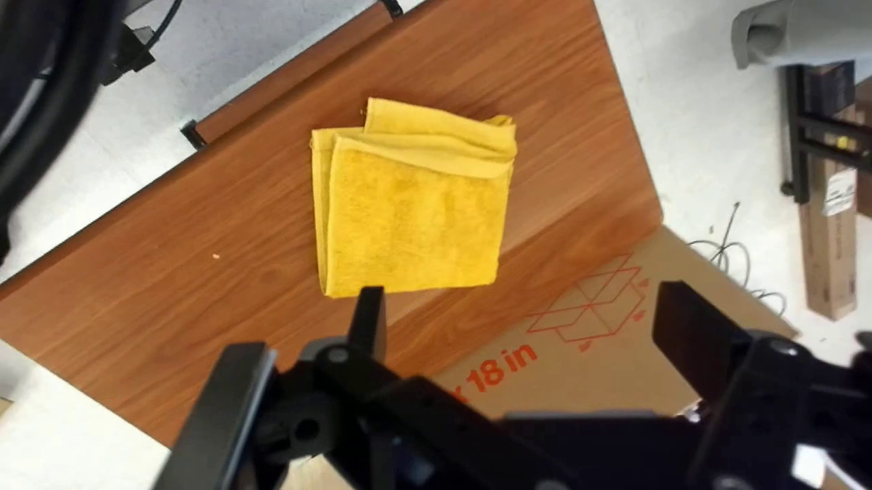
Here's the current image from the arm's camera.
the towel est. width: 18.2 centimetres
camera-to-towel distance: 47.7 centimetres
